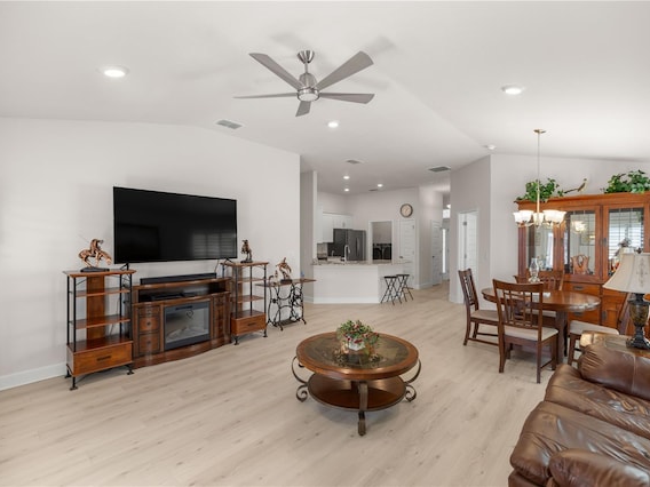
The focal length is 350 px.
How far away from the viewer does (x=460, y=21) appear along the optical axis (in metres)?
2.14

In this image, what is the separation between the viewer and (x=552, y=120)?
12.4ft

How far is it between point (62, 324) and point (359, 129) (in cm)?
407

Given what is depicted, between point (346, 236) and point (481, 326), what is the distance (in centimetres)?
525

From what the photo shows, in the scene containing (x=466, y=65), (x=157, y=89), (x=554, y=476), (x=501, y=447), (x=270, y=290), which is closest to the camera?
(x=554, y=476)

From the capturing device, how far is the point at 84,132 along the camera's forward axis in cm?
389

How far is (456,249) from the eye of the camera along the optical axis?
292 inches

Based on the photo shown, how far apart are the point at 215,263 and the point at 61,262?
5.64ft

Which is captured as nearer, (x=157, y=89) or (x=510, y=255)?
(x=157, y=89)

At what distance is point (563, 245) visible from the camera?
4962mm

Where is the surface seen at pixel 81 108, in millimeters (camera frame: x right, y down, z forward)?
(-2361, -1321, 3529)

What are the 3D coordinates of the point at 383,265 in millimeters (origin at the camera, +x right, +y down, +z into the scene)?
(1300, 488, 7619)

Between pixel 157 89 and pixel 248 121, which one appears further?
pixel 248 121

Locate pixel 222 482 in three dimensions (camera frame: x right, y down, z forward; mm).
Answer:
(-591, 1393, 2067)

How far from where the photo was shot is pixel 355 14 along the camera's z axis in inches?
85.0

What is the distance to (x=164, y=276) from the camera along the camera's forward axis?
446 centimetres

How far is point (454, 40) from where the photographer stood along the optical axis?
2372 millimetres

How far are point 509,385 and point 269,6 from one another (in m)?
3.68

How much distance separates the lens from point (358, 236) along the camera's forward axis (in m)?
10.5

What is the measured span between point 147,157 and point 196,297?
179cm

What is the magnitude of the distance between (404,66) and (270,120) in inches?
80.4

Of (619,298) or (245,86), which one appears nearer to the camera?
(245,86)

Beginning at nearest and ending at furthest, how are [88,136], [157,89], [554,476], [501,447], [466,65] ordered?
[554,476]
[501,447]
[466,65]
[157,89]
[88,136]
